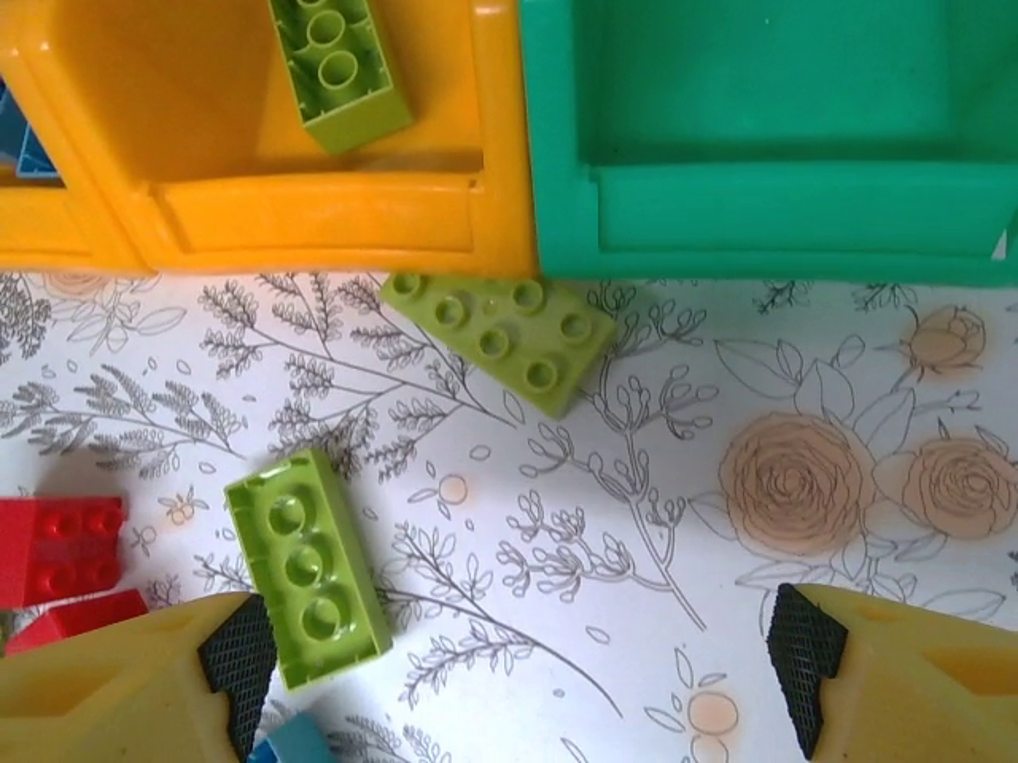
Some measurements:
width of the narrow lime lego near <306, 566> more than 60 millimeters? (Y/N)
N.

Is the narrow lime lego near <306, 566> to the left or right of the flat lime lego near <497, 337> in the image?
Left.

Does the narrow lime lego near <306, 566> need to move down or up in the image so that it reaches the flat lime lego near <497, 337>?
Up.

